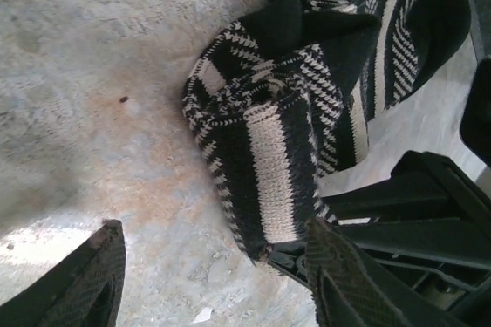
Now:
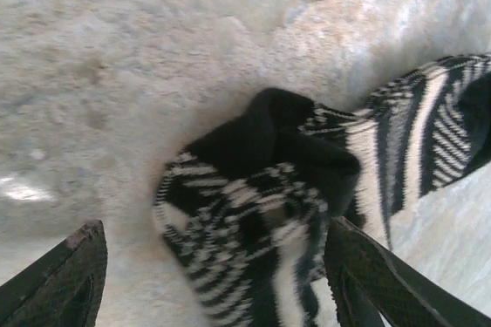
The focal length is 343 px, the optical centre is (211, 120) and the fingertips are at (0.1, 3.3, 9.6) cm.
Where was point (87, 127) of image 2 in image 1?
[19, 49]
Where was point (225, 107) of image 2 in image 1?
[166, 40]
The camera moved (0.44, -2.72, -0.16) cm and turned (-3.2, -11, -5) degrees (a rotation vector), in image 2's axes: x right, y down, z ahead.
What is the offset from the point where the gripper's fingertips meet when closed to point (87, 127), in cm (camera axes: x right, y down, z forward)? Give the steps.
Match in image 1: (19, 49)
Lens distortion: small
With the camera's turn undone = (19, 49) rotated by (3.2, 11, 5) degrees = (103, 23)
Shift in y = 23 - 127 = -104 px
Pixels from centre = 23 - 120 = -97 px
Depth = (focal length * move down - pixels from centre * move ahead) / shift = (343 * (-2.72) - (-97) * (-0.16)) / (-104) = (-932.96 - 15.52) / (-104) = -948.48 / (-104) = 9.1 cm
Right of the camera = (x - centre x) * depth / focal length = (87 - 211) * 9.1 / 343 = -3.3 cm
Down from the camera = (y - centre y) * depth / focal length = (127 - 120) * 9.1 / 343 = 0.2 cm
From the fingertips = (right, down, depth) - fingertips = (-3.3, 0.2, 9.1) - (0.1, 3.3, 9.6) = (-3.4, -3.1, -0.5) cm
Between the fingers? no
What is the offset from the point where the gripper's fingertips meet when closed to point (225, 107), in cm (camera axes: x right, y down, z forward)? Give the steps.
Match in image 1: (166, 40)
Lens distortion: small
With the camera's turn undone = (166, 40) rotated by (3.2, 11, 5) degrees = (240, 19)
Shift in y = 19 - 107 = -88 px
Pixels from centre = 19 - 120 = -101 px
Depth = (focal length * move down - pixels from centre * move ahead) / shift = (343 * (-2.72) - (-101) * (-0.16)) / (-88) = (-932.96 - 16.16) / (-88) = -949.12 / (-88) = 10.8 cm
Right of the camera = (x - centre x) * depth / focal length = (225 - 211) * 10.8 / 343 = 0.4 cm
Down from the camera = (y - centre y) * depth / focal length = (107 - 120) * 10.8 / 343 = -0.4 cm
From the fingertips = (right, down, depth) - fingertips = (0.4, -0.4, 10.8) - (0.1, 3.3, 9.6) = (0.3, -3.7, 1.2) cm
Between the fingers? no
